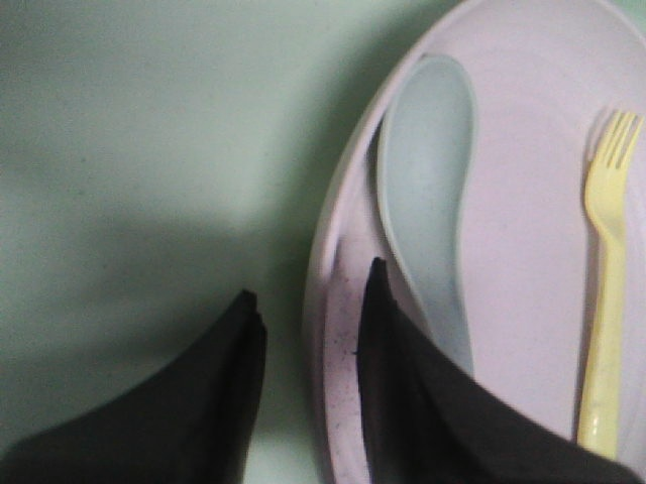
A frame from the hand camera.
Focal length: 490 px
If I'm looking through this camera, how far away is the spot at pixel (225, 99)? 12.7 centimetres from the camera.
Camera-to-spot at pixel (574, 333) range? About 20.5 centimetres from the camera.
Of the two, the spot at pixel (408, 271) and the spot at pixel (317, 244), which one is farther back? The spot at pixel (408, 271) is farther.
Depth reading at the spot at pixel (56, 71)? Roughly 10.5 centimetres from the viewpoint.
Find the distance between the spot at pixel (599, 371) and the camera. Depth: 20.5 centimetres.
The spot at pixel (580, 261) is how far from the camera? Somewhere near 20.7 centimetres.
